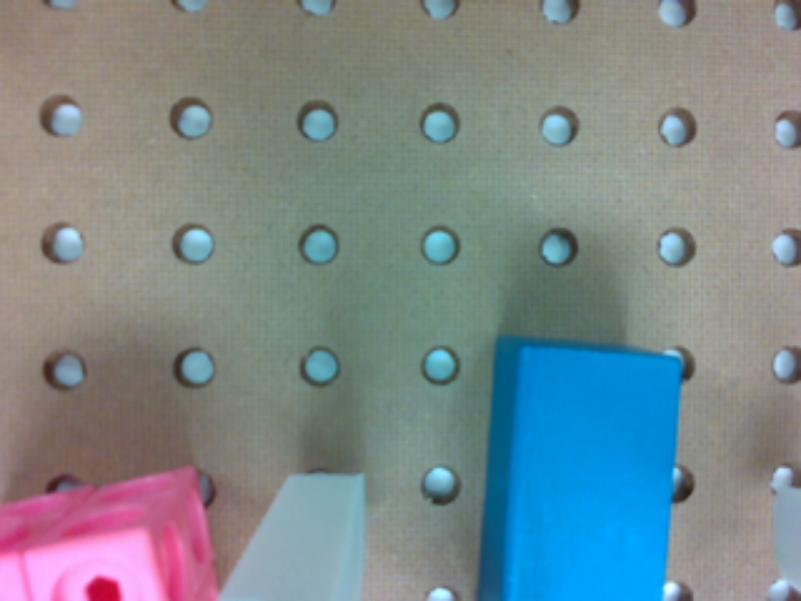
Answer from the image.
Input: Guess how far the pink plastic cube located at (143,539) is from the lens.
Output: around 12 cm
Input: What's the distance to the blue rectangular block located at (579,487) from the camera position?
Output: around 13 cm
